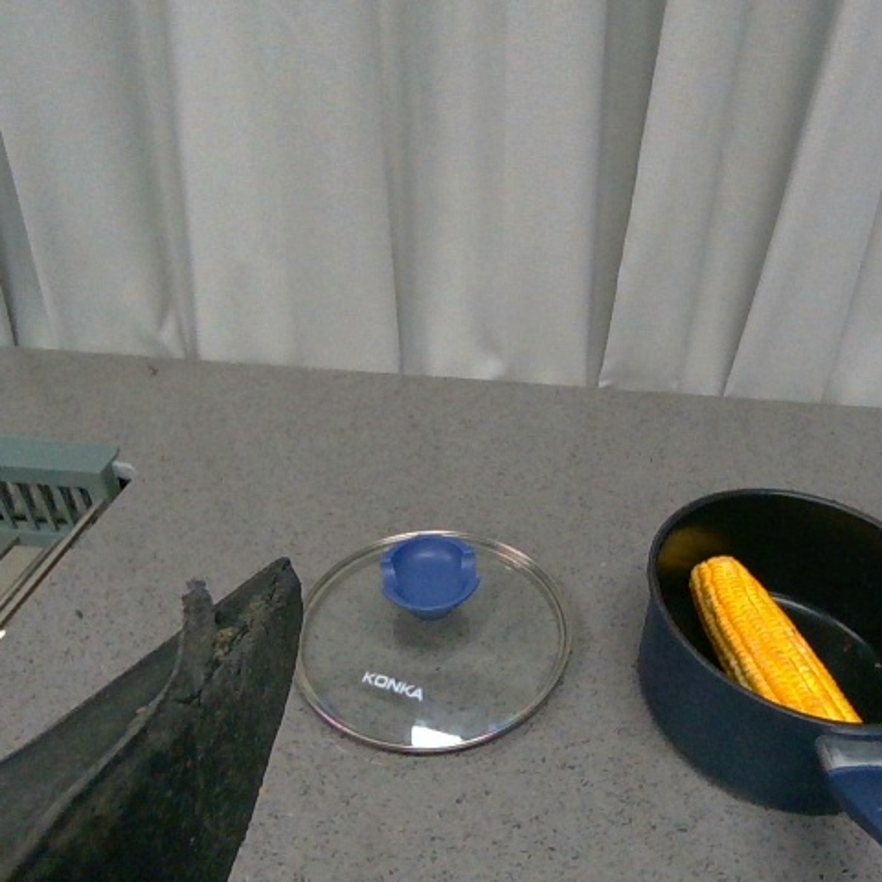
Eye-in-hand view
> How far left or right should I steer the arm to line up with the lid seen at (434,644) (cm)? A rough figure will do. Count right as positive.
-7
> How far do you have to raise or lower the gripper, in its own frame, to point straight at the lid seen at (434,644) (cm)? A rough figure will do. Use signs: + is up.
-25
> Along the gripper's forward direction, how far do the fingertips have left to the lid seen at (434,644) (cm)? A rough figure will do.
25
